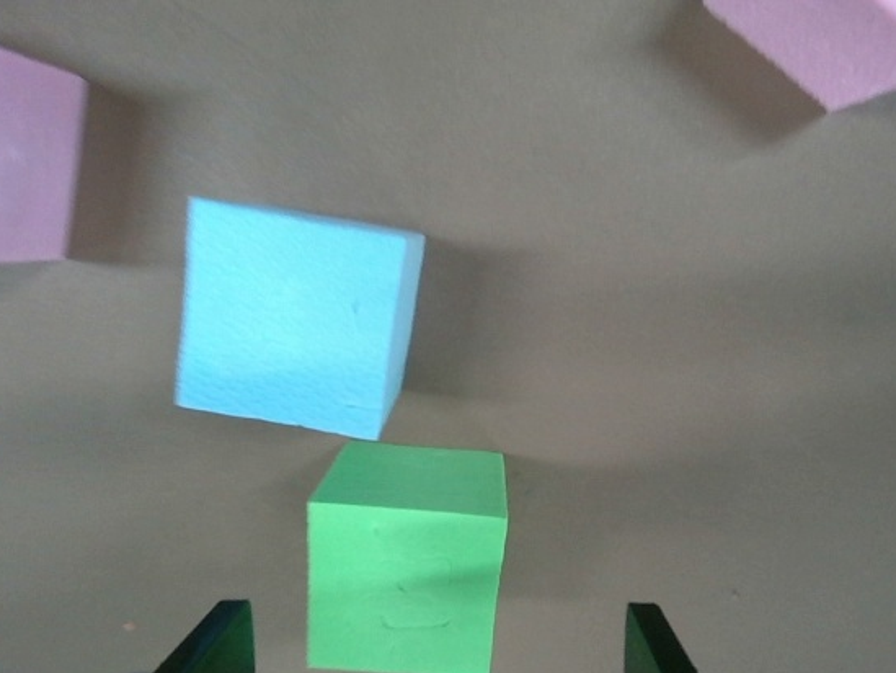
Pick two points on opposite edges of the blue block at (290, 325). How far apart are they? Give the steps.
Real size ~ 5.9 cm
Edge pixels: (274, 420), (309, 215)
Apparent size = sqrt((309 - 274)**2 + (420 - 215)**2) = 208 px
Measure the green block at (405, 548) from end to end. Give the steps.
Real size ~ 7.9 cm
Edge pixels: (395, 672), (413, 449)
Apparent size = sqrt((413 - 395)**2 + (672 - 449)**2) = 224 px
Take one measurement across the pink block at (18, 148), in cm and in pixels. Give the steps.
Real size ~ 6.1 cm
Edge pixels: (18, 54), (18, 260)
Apparent size = 260 - 54 = 206 px
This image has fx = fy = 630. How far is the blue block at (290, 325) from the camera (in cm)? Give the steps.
Depth = focal length * real size / apparent size = 630 * 5.9 / 208 = 17.9 cm
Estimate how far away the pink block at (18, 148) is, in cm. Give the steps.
Depth = focal length * real size / apparent size = 630 * 6.1 / 206 = 18.7 cm
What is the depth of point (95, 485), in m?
0.26
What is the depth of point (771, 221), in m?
0.23
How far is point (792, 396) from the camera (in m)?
0.25
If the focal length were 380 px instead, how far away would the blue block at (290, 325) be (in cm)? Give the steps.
Depth = focal length * real size / apparent size = 380 * 5.9 / 208 = 10.8 cm
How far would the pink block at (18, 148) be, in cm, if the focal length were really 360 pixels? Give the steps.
Depth = focal length * real size / apparent size = 360 * 6.1 / 206 = 10.7 cm
